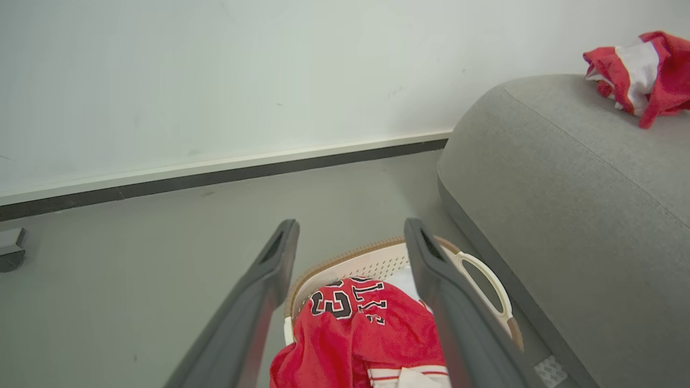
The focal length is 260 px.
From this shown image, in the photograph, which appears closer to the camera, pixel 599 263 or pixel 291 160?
pixel 599 263

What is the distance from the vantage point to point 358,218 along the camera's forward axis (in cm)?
66.0

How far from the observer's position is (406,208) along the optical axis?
27.53 inches

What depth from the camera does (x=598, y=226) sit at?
0.336 meters

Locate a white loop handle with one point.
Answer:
[487,285]

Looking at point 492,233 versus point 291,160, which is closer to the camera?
point 492,233

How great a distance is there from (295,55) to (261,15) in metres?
0.091

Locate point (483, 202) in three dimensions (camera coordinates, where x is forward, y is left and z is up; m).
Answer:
(0.503, -0.267, 0.006)

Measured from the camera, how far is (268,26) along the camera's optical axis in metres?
0.477

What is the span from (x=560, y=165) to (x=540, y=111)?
9.9 cm

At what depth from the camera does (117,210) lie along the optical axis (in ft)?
1.970

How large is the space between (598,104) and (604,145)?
96 mm

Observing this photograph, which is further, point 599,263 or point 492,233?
point 492,233

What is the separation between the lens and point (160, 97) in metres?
0.498

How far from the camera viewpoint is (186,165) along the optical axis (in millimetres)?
619

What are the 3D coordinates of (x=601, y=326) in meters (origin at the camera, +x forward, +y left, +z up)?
(0.346, -0.355, -0.169)

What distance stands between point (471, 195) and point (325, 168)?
405mm

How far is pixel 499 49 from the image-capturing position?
68.5cm
